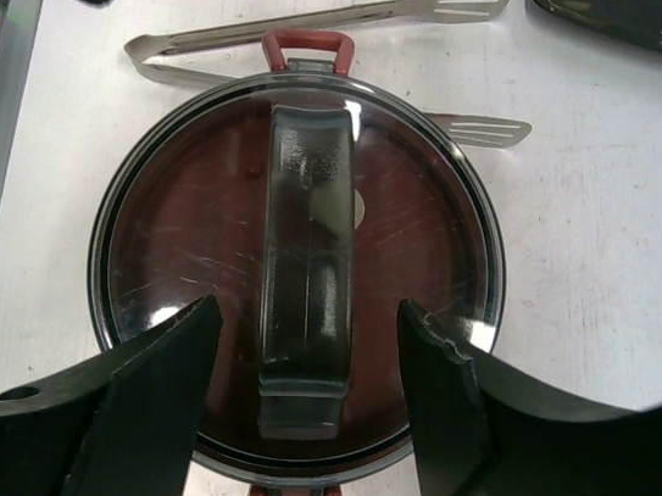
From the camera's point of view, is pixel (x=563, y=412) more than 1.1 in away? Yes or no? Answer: Yes.
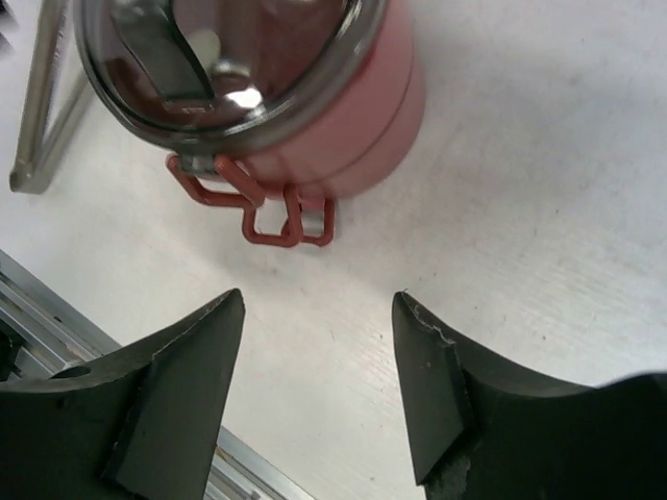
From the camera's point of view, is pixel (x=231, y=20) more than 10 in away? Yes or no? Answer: No.
